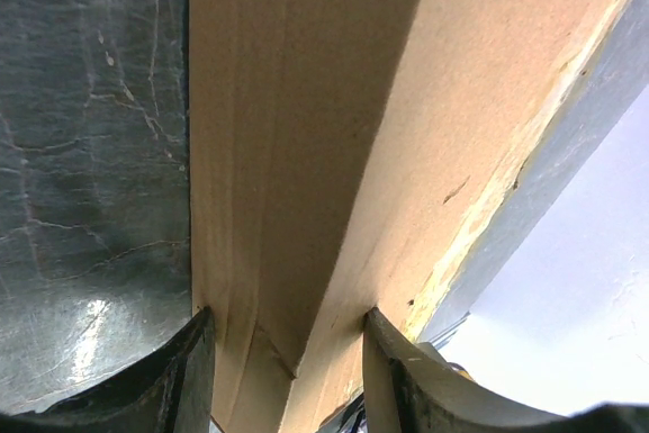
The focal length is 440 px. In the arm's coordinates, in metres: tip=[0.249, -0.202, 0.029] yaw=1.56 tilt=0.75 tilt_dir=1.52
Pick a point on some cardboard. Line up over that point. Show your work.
Cardboard: pixel (368, 127)
Where the gripper would land: (289, 321)
Offset right in the image ≈ -0.006 m, after correcting for the viewing angle (in raw pixels, the point is right of the landing spot)
Offset up in the image ≈ 0.091 m
Image right, in the arm's axes = (cos(yaw), sin(yaw)) = (cos(1.56), sin(1.56)) = (0.011, 1.000)
Image up, in the arm's axes = (-sin(yaw), cos(yaw)) = (-1.000, 0.011)
Move = offset right × image right + offset up × image up = -0.006 × (0.011, 1.000) + 0.091 × (-1.000, 0.011) = (-0.091, -0.005) m
Target = tip + move = (0.249, -0.202) + (-0.091, -0.005) = (0.158, -0.207) m
Distance to move = √((-0.091)² + (-0.005)²) = 0.091 m
Lined up to begin with (within 0.02 m)? 0.091 ≥ 0.02, so no
